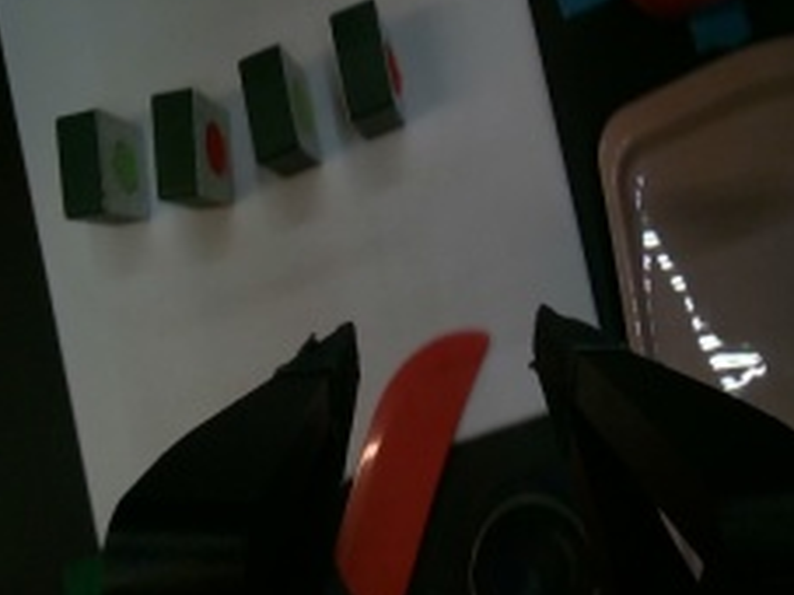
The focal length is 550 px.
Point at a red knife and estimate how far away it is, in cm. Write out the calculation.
Pixel: (417, 414)
Endpoints: (347, 512), (421, 535)
Span in the image = sqrt((421 - 347)^2 + (535 - 512)^2) = 77 px
Physical span: about 3.7 cm
Distance = focal length * physical span / span in the image = 550 * 3.7 / 77 = 26.4 cm
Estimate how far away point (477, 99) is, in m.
0.266
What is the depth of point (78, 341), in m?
0.293
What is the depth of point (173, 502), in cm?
7.5
